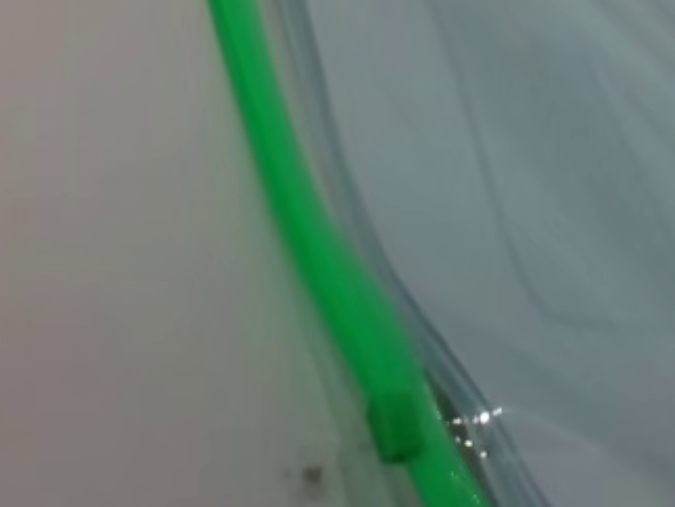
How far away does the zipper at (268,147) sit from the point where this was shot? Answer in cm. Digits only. 27
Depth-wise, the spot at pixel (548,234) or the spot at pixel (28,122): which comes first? spot at pixel (28,122)
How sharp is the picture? The picture is soft and blurry overall.
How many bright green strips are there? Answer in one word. One
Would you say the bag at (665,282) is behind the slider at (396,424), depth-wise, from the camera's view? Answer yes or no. Yes.
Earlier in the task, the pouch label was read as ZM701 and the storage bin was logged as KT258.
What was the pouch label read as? ZM701
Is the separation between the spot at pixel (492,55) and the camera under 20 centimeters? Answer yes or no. No.
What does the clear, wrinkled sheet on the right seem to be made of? Thin transparent plastic
